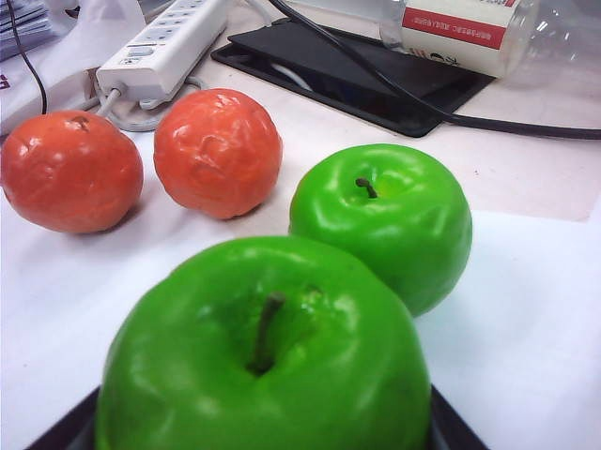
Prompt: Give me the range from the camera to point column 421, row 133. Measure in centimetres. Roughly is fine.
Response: approx. 31cm

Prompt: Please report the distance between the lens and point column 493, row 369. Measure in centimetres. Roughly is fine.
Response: approx. 18cm

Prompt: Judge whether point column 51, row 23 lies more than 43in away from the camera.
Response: no

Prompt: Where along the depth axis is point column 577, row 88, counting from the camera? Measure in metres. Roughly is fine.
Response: approx. 0.31m

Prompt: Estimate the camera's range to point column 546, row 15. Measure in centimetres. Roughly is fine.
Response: approx. 29cm

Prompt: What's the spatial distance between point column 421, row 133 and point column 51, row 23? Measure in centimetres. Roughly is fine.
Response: approx. 41cm

